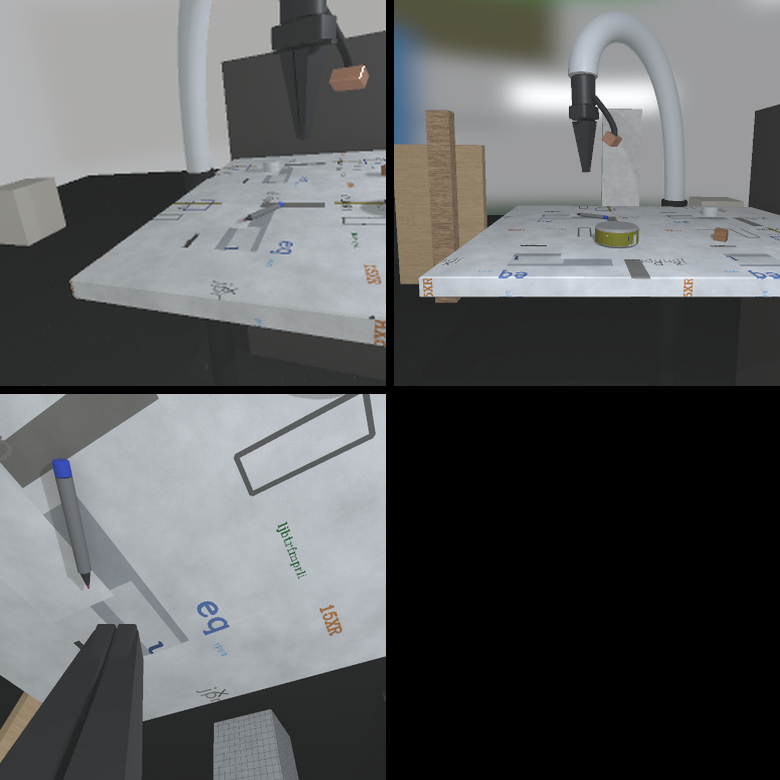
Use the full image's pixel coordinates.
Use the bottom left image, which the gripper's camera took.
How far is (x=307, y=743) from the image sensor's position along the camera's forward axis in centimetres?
209.8

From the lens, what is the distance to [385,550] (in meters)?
0.210

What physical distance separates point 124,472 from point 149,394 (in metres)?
0.048

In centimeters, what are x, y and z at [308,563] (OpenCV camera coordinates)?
(9.3, -1.9, 22.1)

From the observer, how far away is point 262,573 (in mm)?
230

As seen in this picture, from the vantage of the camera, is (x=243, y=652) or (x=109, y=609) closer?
(x=109, y=609)

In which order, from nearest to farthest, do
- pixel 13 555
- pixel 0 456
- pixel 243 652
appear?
pixel 0 456 → pixel 13 555 → pixel 243 652

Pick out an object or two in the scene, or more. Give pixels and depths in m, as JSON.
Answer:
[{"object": "pen", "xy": [72, 516], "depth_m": 0.202}]

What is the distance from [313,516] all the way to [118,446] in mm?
140

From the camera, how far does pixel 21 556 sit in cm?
23.7

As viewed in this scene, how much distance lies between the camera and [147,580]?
0.796ft

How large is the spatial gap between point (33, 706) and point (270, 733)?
4.722 ft

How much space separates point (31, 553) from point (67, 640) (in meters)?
0.100

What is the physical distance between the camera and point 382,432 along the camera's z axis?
16.5 centimetres

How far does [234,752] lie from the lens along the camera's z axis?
176.5cm

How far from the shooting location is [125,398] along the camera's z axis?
0.546 feet

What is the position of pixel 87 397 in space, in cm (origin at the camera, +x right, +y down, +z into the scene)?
(-6.1, -11.1, 16.8)
